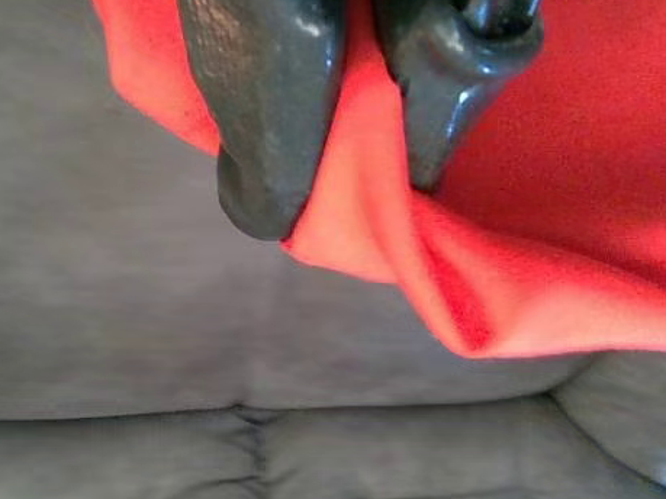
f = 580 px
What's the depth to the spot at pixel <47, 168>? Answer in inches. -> 15.4 in.
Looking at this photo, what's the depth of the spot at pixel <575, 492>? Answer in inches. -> 32.2 in.
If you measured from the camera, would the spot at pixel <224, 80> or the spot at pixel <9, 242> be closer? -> The spot at pixel <224, 80>.
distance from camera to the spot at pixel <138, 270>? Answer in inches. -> 18.7 in.
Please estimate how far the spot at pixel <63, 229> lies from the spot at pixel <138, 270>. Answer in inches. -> 2.8 in.
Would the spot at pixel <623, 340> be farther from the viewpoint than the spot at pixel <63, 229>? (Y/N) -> N.
